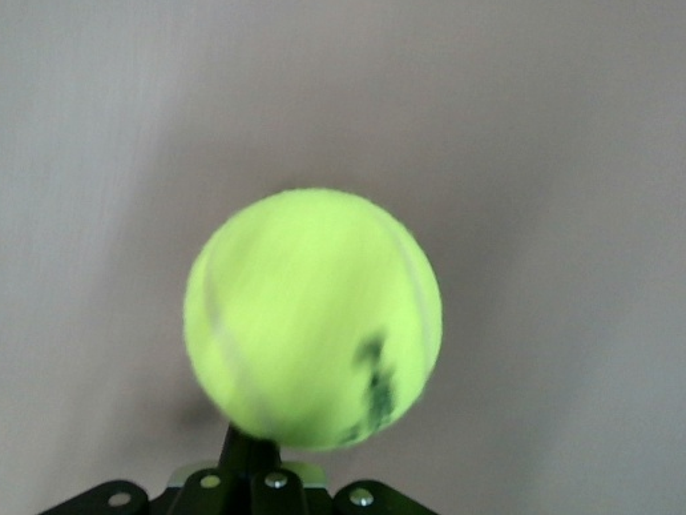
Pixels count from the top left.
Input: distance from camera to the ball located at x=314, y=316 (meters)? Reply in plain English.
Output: Looks like 0.133m.
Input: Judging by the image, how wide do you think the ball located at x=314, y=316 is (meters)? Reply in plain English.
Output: roughly 0.072m
